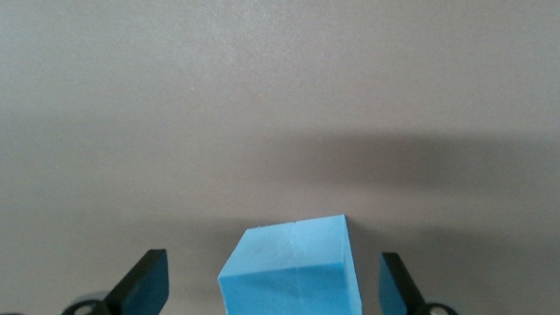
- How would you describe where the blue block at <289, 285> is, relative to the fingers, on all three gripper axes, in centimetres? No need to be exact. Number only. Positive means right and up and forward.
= [+1, -1, +0]
